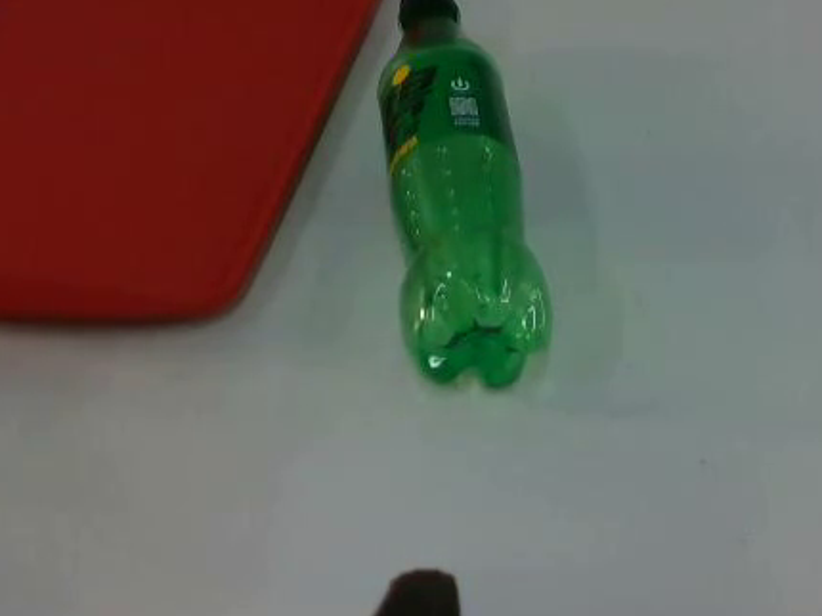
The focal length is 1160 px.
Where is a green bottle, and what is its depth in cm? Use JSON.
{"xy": [476, 307], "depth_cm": 45.7}
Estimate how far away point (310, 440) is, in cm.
47.1
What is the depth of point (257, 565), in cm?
43.5
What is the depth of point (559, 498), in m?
0.453
